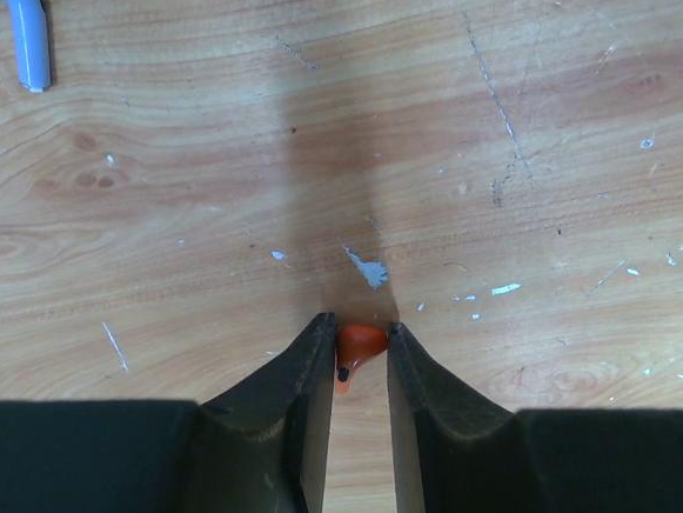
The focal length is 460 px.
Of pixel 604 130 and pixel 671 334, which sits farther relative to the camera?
pixel 671 334

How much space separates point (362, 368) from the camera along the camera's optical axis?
16.0cm

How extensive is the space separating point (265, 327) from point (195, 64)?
0.267 ft

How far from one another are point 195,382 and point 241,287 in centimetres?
4.9

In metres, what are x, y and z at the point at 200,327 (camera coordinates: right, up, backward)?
(-0.047, -0.024, -0.154)

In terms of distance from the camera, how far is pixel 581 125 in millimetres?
113

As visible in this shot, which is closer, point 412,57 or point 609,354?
point 412,57

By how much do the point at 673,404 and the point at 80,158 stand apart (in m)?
0.212

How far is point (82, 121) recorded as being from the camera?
120mm

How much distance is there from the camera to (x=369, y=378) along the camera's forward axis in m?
0.162

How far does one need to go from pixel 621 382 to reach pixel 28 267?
20.2 cm

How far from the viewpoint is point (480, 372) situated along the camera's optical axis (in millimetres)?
158

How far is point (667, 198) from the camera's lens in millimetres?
121

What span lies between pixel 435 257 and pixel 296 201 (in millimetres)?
43

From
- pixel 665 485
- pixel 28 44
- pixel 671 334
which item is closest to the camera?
pixel 665 485

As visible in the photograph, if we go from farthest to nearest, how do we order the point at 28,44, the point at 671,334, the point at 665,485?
the point at 671,334
the point at 28,44
the point at 665,485

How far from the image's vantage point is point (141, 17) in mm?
107

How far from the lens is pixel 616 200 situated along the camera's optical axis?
0.123 meters

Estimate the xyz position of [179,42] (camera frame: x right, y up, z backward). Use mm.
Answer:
(-38, 50, -109)

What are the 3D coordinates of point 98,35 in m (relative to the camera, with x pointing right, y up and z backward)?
(-0.056, 0.051, -0.109)

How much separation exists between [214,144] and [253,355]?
2.92 inches

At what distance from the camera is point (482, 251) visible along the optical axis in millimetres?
133
